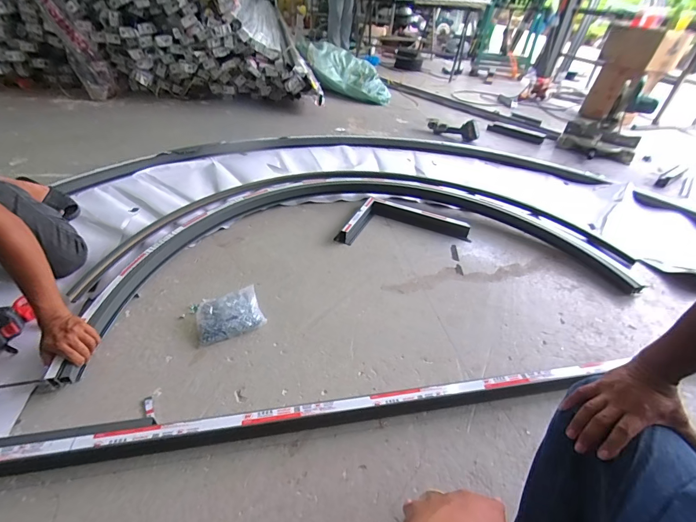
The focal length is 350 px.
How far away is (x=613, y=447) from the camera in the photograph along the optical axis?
1.602 feet

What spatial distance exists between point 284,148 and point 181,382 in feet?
4.974

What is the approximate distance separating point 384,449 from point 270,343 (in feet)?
1.321

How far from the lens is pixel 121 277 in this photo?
3.375 feet

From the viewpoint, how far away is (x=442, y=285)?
1.223 meters

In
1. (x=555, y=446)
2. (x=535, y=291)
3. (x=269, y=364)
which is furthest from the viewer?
(x=535, y=291)

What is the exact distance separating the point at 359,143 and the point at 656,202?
166.2 centimetres

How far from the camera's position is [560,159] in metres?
2.295

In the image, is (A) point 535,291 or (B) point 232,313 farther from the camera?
(A) point 535,291

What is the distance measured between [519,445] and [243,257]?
3.188 feet

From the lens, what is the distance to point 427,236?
1.475 m

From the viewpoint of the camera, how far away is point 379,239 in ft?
4.636

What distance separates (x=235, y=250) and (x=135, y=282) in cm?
33.2

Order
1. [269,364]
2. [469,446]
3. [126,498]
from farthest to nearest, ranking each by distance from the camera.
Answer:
[269,364], [469,446], [126,498]

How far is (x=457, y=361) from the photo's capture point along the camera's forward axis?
97.1cm

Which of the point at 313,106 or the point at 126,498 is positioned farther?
the point at 313,106

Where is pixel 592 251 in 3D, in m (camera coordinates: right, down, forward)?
(0.985, -0.038, 1.400)

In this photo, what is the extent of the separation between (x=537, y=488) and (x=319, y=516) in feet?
1.293

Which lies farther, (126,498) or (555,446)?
(126,498)

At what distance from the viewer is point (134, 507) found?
0.657m

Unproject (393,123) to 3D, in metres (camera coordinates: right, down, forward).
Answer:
(0.354, -1.063, 2.678)

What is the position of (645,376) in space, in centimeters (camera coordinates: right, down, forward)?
(45.4, 17.6, 53.0)

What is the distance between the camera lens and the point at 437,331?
1.049m
